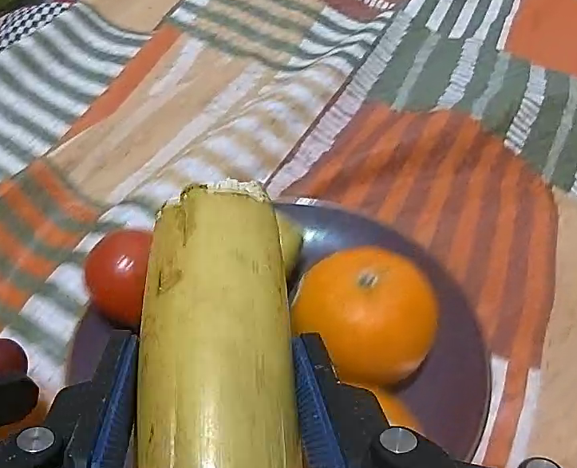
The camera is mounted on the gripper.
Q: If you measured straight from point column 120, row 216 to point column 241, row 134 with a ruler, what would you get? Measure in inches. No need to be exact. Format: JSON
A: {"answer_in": 4}
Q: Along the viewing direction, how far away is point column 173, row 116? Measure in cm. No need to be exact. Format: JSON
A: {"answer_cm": 35}
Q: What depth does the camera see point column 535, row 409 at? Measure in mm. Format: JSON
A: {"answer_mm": 199}
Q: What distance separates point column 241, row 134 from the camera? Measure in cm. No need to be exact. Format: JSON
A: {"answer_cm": 31}
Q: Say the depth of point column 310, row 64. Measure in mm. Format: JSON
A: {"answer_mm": 399}
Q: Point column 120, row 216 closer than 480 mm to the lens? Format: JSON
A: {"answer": true}
